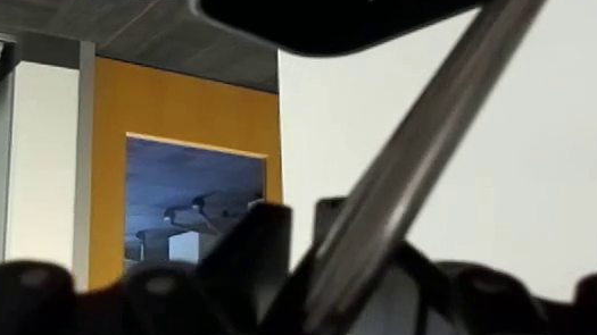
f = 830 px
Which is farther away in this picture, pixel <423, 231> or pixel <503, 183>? Pixel <503, 183>
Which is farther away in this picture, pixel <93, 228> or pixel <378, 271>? Pixel <93, 228>
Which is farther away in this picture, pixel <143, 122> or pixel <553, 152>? Pixel <143, 122>
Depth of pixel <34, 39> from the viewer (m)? Roughly 2.615 m
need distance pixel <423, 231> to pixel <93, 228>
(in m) Roughly 2.597 m
